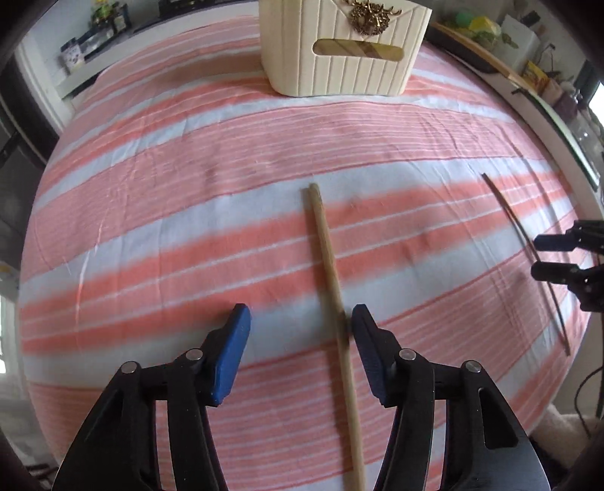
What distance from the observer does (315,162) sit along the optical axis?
16.3cm

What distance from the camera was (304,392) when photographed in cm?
10.7

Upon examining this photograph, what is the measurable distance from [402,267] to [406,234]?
0.080ft

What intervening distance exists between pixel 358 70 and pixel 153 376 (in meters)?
0.27

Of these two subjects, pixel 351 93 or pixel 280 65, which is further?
pixel 351 93

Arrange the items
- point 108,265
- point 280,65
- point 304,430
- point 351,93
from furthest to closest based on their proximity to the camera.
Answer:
1. point 351,93
2. point 280,65
3. point 108,265
4. point 304,430

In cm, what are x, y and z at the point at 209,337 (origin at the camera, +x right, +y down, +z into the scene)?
(-3.7, 3.6, 8.6)

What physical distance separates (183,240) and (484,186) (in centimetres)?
26.6

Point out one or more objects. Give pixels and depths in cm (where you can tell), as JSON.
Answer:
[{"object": "dark chopstick", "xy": [517, 221]}, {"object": "pink-and-white striped tablecloth", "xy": [170, 181], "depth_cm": 15.3}, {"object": "cream ribbed utensil holder", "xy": [343, 49]}, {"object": "light wooden chopstick", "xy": [328, 260], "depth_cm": 13.6}]

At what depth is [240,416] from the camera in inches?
3.92

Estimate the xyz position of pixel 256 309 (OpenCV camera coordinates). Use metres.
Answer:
(-0.024, 0.032, 0.123)

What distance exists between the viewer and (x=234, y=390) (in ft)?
0.35

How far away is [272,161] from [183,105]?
13.6 cm

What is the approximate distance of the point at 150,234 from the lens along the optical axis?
0.447 ft

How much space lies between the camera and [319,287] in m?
0.13

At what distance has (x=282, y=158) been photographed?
0.534ft

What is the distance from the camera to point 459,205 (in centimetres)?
15.8

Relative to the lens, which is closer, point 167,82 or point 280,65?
point 280,65
